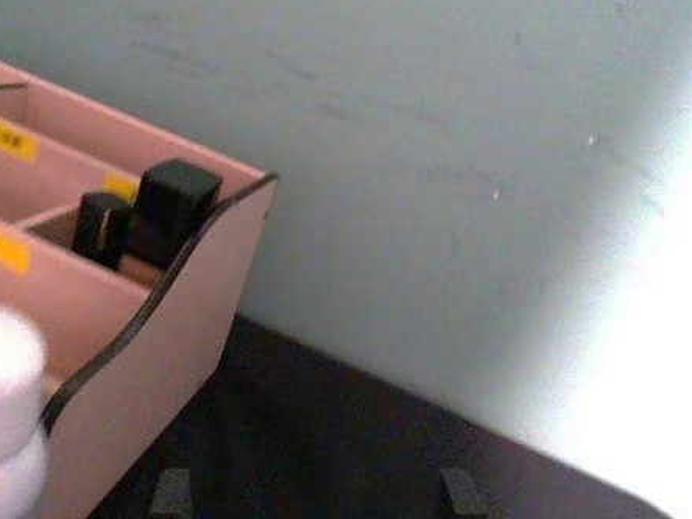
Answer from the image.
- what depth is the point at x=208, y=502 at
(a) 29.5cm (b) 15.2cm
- a
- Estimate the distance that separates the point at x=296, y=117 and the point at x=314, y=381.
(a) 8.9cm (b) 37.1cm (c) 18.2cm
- c
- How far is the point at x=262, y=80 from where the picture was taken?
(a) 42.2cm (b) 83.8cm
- a
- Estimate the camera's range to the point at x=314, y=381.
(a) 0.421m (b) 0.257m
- a
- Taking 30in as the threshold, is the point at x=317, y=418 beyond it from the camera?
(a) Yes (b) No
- b
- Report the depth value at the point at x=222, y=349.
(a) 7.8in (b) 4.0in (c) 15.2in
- c
